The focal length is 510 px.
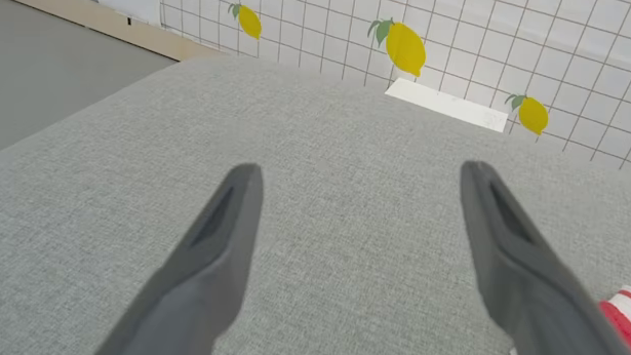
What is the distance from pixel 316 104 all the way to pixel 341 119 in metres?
0.030

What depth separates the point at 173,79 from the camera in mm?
436

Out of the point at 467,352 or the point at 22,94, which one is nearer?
the point at 467,352

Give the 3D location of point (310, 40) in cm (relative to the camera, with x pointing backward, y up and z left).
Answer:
(-100.2, 28.2, 1.0)

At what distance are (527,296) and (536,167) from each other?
0.326 m

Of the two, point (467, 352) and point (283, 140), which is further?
point (283, 140)

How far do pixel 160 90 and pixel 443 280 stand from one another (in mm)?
275

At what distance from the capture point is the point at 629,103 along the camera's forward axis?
799 millimetres

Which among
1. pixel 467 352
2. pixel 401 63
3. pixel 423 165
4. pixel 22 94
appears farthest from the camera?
pixel 22 94

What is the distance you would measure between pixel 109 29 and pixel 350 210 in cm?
113.3

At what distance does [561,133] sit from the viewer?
34.42 inches

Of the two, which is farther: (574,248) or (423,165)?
(423,165)

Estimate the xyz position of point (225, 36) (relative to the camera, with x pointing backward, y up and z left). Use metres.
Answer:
(-1.088, 0.313, 0.198)

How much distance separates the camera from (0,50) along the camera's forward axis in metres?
1.159

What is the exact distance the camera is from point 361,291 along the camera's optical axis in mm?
251

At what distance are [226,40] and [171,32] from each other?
15.1cm

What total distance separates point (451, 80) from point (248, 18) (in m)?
0.441

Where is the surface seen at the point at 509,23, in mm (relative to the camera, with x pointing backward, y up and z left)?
(-816, 264, -329)

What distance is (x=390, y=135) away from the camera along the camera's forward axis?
376 millimetres

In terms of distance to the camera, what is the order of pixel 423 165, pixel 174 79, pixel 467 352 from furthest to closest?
pixel 174 79
pixel 423 165
pixel 467 352

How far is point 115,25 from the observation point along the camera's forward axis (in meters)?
1.209

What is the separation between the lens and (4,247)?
0.861 ft

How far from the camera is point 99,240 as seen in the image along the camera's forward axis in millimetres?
269
